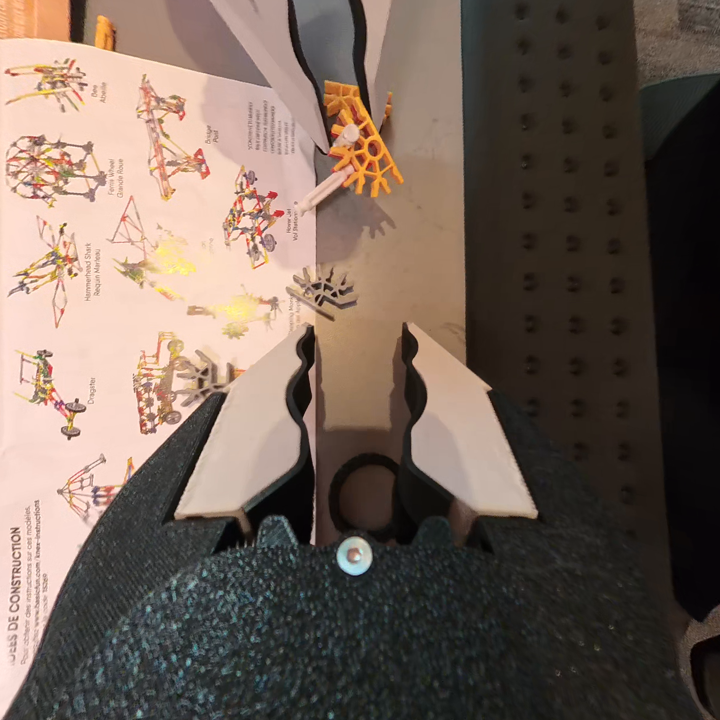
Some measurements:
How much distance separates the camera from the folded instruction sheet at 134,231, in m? 0.149 m.
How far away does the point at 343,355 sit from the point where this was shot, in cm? 16.6 cm.
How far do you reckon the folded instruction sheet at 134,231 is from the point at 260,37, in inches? 3.9 in.
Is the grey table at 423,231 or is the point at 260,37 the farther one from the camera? The grey table at 423,231.
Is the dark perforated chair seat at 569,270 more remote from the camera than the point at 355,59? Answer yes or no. Yes.
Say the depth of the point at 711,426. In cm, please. 16.0 cm.
